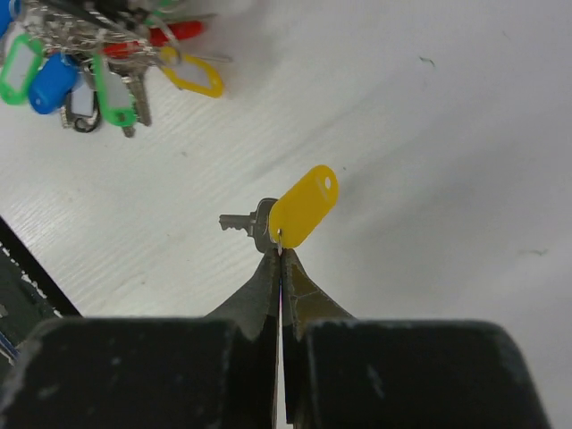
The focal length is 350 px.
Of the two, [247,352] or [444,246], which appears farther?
[444,246]

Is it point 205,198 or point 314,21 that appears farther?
point 205,198

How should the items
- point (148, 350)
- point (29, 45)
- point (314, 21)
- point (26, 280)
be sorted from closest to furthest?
point (148, 350) < point (314, 21) < point (29, 45) < point (26, 280)

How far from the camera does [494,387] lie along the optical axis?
0.031 metres

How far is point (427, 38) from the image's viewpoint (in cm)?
19.5

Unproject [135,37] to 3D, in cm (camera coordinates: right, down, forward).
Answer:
(-6.2, -7.4, 14.3)

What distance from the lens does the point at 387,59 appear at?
0.657 feet

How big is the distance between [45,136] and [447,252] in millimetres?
283

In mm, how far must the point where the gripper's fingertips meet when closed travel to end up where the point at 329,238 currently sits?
88

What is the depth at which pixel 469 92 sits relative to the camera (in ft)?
0.654

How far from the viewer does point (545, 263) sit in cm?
21.9

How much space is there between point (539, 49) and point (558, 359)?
0.653 feet

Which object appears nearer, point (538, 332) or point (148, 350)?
point (148, 350)

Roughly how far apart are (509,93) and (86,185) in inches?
10.93

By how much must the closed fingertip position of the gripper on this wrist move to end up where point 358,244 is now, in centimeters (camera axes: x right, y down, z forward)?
(5.0, 0.2, 8.1)

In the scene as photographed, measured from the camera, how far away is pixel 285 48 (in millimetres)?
206

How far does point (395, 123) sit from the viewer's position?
0.209 metres

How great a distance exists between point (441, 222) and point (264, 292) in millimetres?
164

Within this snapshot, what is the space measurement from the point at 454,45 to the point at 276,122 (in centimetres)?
11.0

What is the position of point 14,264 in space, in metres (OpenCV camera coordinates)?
(-0.211, 0.038, 0.269)

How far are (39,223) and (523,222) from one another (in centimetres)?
33.4

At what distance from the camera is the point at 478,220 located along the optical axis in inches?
8.54

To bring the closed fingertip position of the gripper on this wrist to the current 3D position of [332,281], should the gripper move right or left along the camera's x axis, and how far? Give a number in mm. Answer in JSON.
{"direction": "right", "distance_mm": 33}

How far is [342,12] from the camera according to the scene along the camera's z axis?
19.7 cm

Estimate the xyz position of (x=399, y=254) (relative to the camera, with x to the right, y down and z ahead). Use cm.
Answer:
(7.4, 2.5, 22.9)

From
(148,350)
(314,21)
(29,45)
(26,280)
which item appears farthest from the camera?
(26,280)

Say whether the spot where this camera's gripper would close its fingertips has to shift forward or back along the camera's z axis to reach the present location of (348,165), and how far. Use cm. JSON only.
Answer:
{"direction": "forward", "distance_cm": 6.9}
